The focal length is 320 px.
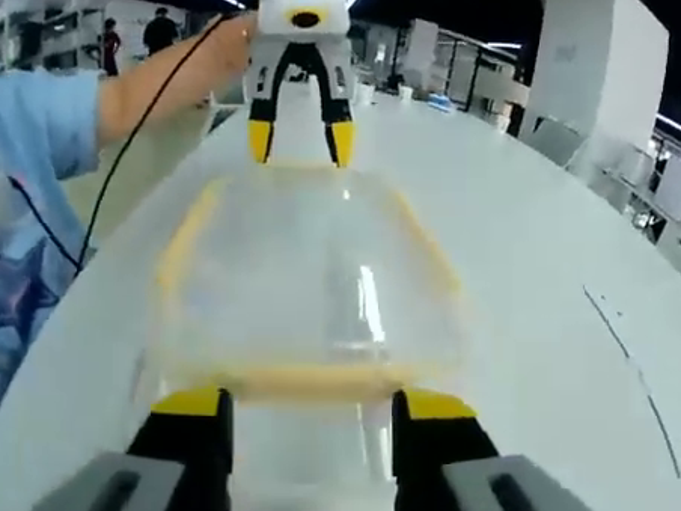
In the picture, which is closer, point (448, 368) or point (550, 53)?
point (448, 368)

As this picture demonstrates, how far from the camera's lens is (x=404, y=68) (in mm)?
4902

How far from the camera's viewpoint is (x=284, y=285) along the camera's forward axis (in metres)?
0.254

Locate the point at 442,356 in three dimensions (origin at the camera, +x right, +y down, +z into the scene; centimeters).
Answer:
(7.6, 7.5, 22.0)

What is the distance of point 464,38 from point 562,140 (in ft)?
15.330

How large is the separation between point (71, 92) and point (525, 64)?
3.980m

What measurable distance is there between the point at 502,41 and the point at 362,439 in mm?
6246

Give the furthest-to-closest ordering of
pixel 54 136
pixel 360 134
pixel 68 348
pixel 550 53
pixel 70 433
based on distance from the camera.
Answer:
pixel 550 53, pixel 360 134, pixel 54 136, pixel 68 348, pixel 70 433

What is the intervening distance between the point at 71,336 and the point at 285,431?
17.0 cm

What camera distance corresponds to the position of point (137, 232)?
279 millimetres

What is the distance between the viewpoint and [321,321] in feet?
0.764

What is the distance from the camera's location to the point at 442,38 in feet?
15.073

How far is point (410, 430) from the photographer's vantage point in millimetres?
82

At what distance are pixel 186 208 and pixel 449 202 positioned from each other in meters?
0.367

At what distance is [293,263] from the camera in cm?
27.6

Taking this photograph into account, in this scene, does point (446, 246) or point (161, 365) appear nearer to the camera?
point (161, 365)

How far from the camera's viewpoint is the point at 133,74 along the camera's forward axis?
28.3cm

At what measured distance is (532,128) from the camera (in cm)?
267.7

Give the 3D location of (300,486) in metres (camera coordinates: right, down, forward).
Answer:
(-0.018, 0.119, 0.131)

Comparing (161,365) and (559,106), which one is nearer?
(161,365)

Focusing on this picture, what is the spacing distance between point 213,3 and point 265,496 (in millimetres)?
6426

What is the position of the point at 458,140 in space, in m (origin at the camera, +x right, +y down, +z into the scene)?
(0.365, -0.344, 0.876)

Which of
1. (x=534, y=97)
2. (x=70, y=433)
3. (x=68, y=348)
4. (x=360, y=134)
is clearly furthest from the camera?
(x=534, y=97)
